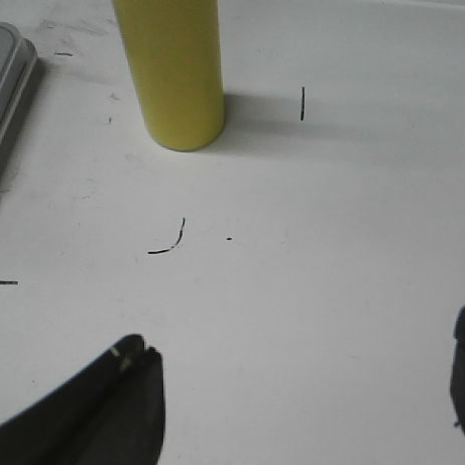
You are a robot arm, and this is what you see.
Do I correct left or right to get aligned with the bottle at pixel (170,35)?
Left
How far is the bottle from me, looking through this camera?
Approx. 11.6 inches
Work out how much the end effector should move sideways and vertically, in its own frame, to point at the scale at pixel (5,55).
Left: 8.7 inches, up: 2.4 inches
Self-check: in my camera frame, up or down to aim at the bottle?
Up
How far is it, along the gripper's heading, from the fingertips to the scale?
Approx. 11.7 inches
